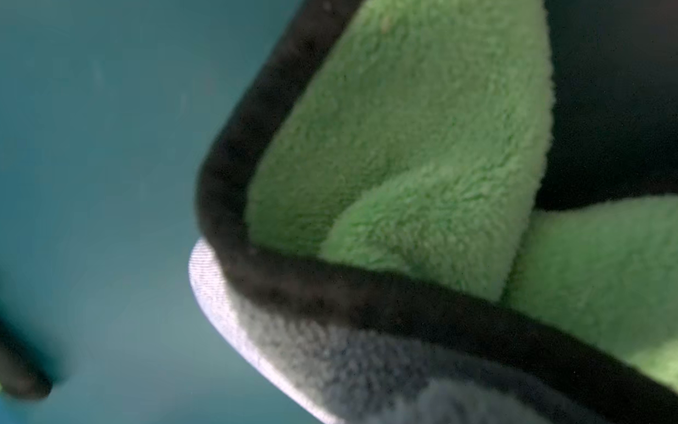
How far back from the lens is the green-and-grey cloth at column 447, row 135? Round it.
3in

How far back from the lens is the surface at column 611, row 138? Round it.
3in

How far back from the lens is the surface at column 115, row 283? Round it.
9in

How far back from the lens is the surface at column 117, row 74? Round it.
7in

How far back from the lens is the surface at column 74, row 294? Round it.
11in

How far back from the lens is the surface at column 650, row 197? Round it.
3in

